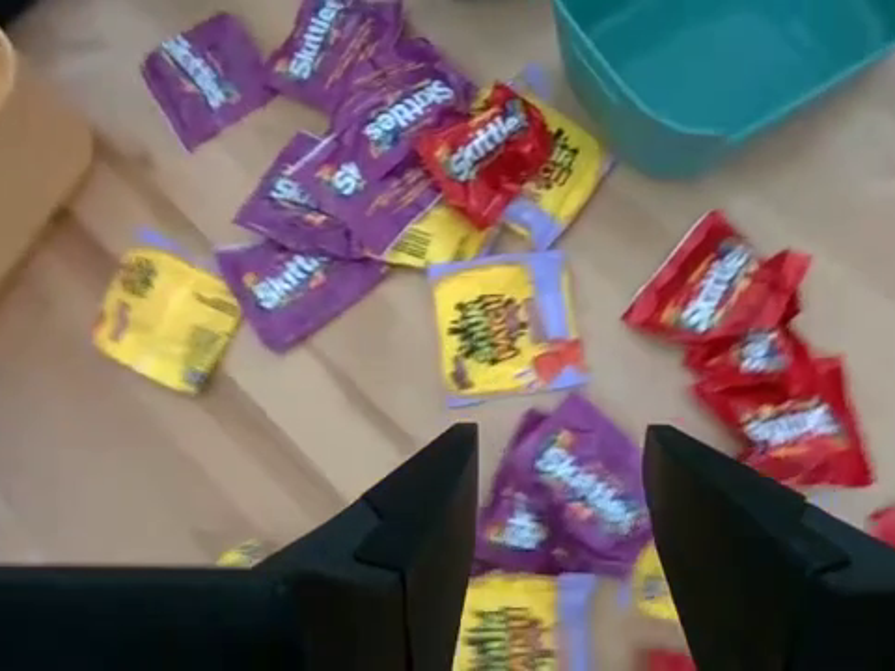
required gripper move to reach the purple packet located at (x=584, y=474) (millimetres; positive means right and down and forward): [30, 116, 168]
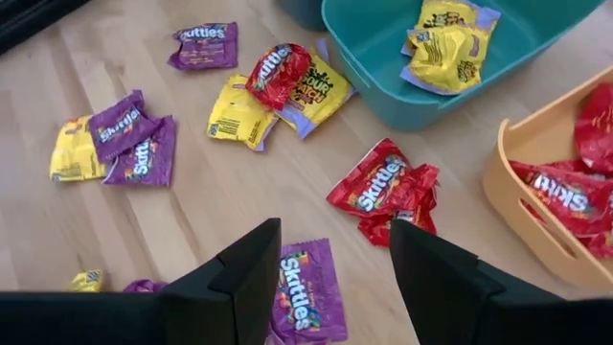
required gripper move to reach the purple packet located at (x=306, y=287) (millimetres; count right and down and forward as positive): [-10, 124, 115]
